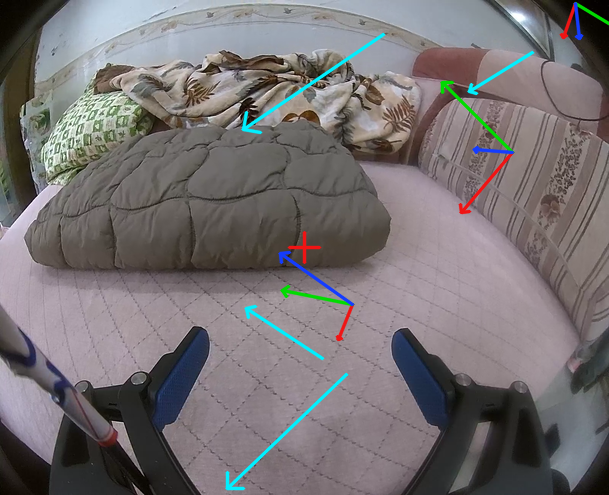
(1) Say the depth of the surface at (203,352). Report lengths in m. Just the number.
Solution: 0.098
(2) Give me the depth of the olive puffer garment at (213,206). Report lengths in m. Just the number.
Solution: 0.199
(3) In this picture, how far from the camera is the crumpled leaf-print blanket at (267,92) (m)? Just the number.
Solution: 0.524
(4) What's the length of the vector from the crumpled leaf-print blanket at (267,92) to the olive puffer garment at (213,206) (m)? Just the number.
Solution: 0.536
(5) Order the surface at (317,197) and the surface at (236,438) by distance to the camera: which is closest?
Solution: surface at (236,438)
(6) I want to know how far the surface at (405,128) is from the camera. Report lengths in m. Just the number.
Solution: 0.585
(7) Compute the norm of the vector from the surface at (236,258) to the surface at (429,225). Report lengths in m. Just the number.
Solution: 0.337
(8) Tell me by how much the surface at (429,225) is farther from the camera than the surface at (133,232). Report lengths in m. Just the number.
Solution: 0.186
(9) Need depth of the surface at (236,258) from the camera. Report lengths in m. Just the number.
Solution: 0.221
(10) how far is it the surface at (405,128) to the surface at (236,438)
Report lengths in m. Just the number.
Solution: 0.796
